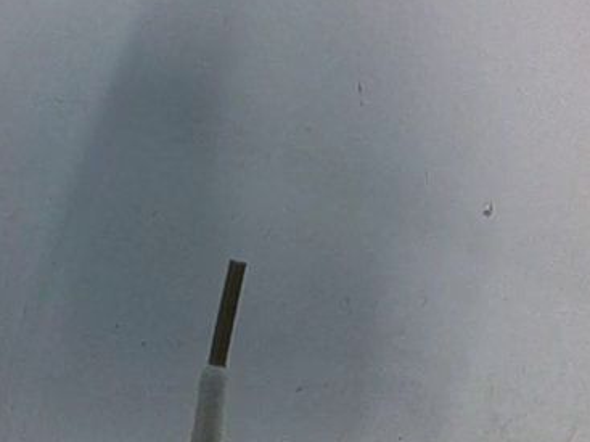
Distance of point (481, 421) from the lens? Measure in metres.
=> around 0.174 meters
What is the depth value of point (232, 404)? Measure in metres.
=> around 0.167 meters
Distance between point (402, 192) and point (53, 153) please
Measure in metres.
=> around 0.123 meters
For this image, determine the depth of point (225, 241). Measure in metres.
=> around 0.177 meters
